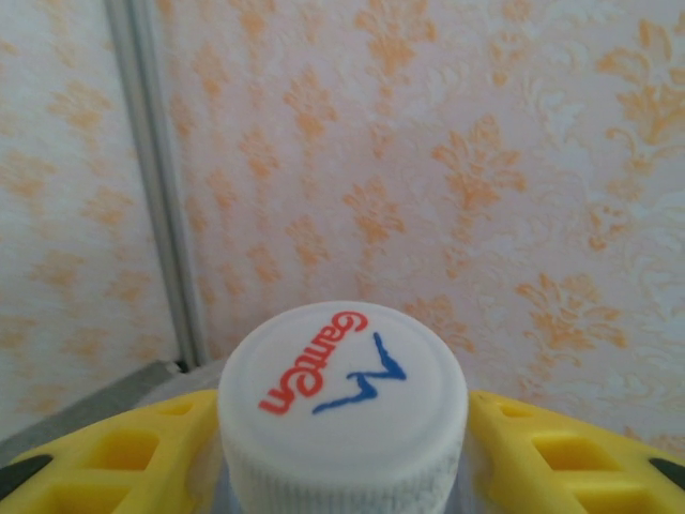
Operator: Looking at this photo, what's the depth of the patterned wall at (482, 161)? Tell me briefly.
Robot: 22.5 cm, roughly.
Operator: Could you estimate how far the white-capped bottle at (343, 402) is from the camera? Tell me briefly.
Robot: Somewhere near 7.2 cm.
Operator: How do the surface at (620, 425) and the surface at (91, 334) compare, which is closer to the camera? Tell me briefly.
Robot: The surface at (620, 425), by the look of it.
Operator: What's the distance to the surface at (229, 79) from the camera position? Tell me briefly.
Robot: The camera is 37.1 cm from the surface at (229, 79).
